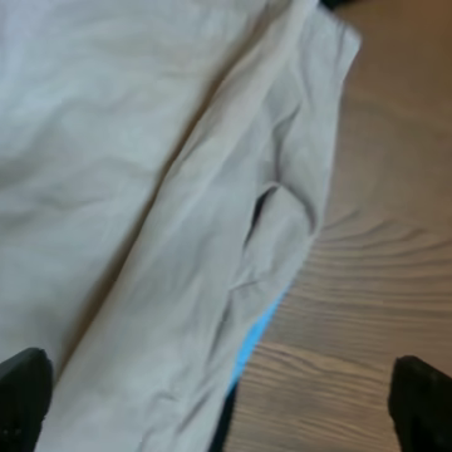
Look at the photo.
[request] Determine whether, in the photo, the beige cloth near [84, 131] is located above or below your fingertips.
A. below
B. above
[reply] B
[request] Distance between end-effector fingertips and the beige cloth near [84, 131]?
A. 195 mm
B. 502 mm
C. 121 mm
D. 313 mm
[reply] A
